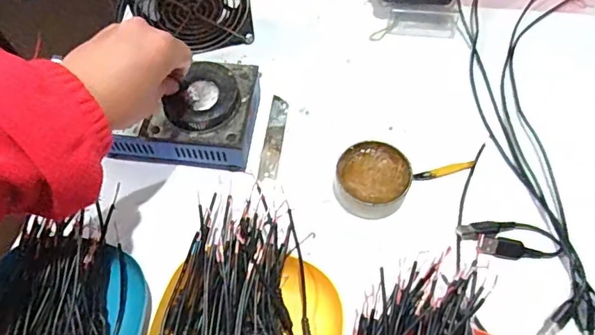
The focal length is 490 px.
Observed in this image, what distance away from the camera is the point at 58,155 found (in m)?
0.280

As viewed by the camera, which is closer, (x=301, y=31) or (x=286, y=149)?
(x=286, y=149)

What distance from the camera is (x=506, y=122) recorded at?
1.539ft

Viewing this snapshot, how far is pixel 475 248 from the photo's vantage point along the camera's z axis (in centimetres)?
41.0

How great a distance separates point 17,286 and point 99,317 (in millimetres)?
67

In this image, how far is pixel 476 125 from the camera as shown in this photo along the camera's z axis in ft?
1.547

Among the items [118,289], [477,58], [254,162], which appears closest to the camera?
[118,289]

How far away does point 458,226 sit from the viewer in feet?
1.389

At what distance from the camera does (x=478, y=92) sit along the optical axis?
1.600 feet

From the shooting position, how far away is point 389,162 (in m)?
0.433

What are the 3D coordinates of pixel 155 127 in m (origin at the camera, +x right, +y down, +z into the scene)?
(-0.129, -0.036, 0.433)

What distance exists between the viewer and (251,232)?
378 millimetres

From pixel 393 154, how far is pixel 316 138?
3.08 inches

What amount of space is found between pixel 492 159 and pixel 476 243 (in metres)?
0.086

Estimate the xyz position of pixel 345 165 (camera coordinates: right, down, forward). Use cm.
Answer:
(4.2, -0.2, 43.0)

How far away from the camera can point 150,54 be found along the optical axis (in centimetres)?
32.8

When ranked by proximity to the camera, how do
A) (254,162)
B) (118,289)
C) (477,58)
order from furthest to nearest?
(477,58) > (254,162) > (118,289)

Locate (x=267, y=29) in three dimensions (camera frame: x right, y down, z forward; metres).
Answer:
(-0.034, -0.154, 0.537)

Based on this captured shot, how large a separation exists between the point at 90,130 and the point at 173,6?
8.86 inches

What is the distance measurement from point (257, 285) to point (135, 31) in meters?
0.206

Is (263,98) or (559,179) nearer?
(263,98)

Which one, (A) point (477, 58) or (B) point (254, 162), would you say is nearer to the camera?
(B) point (254, 162)

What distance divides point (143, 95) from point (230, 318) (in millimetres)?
174
